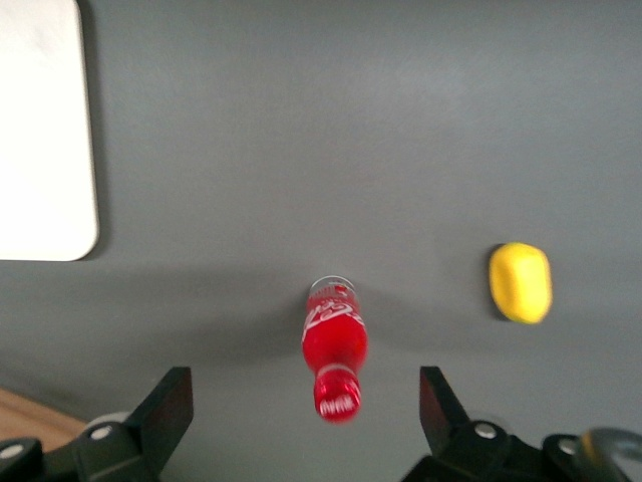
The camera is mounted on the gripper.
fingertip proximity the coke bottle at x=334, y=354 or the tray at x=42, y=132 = coke bottle
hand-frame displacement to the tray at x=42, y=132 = 25.8 cm to the left, 12.9 cm up, 22.3 cm forward
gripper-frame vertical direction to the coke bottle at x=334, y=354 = down
